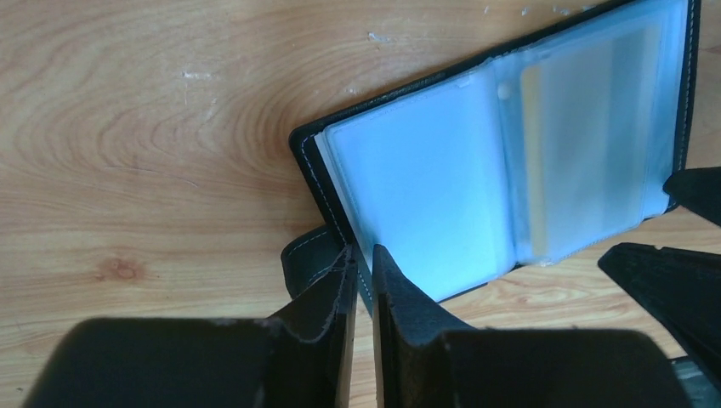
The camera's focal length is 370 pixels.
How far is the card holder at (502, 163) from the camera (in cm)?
14.6
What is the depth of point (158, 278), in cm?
14.2
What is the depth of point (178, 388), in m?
0.029
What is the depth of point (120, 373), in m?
0.030
